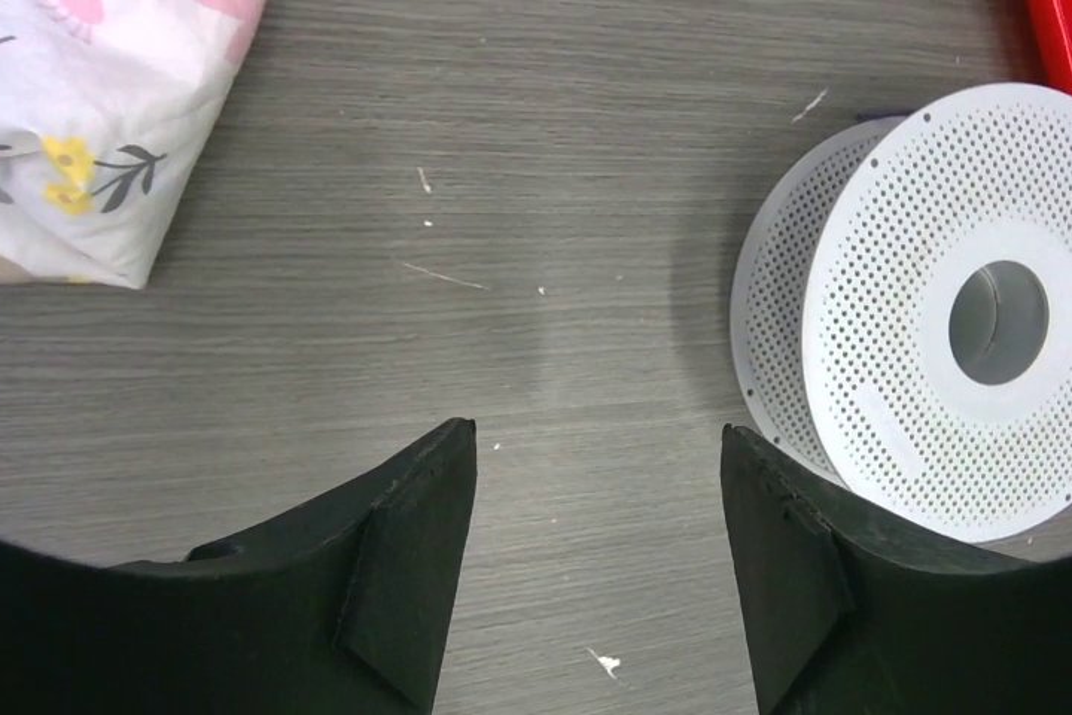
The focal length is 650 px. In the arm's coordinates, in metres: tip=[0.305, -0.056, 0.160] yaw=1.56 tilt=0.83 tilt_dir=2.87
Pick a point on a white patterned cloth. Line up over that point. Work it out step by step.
White patterned cloth: at (104, 73)
Spot straight below the gripper: (510, 377)
Gap right in the image ≈ -0.131 m
Gap up in the image ≈ 0.103 m
Image right, in the arm's axes = (cos(yaw), sin(yaw)) = (cos(1.56), sin(1.56)) = (0.011, 1.000)
Image up, in the arm's axes = (-sin(yaw), cos(yaw)) = (-1.000, 0.011)
Move = gap right × image right + gap up × image up = -0.131 × (0.011, 1.000) + 0.103 × (-1.000, 0.011) = (-0.104, -0.130) m
Goal = tip + move = (0.305, -0.056) + (-0.104, -0.130) = (0.201, -0.186) m
Length of the move = √((-0.104)² + (-0.130)²) = 0.166 m
Lined up before the move (within 0.02 m)? 0.166 ≥ 0.02, so no
